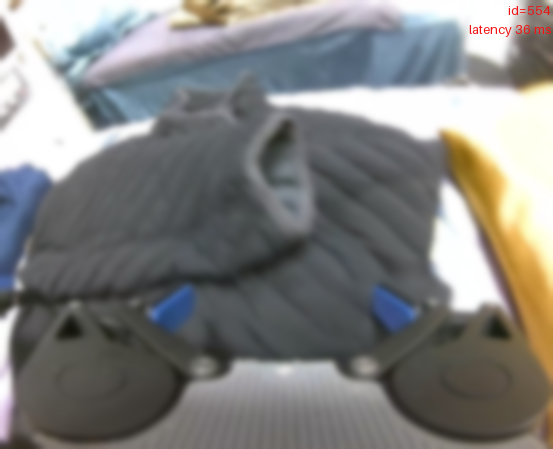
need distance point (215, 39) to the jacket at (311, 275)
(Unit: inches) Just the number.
31

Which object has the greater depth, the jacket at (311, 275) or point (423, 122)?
point (423, 122)

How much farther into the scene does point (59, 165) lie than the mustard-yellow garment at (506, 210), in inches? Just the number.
12

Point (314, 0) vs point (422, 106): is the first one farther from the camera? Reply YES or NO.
YES

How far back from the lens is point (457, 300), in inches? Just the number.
7

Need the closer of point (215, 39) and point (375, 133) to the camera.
point (375, 133)

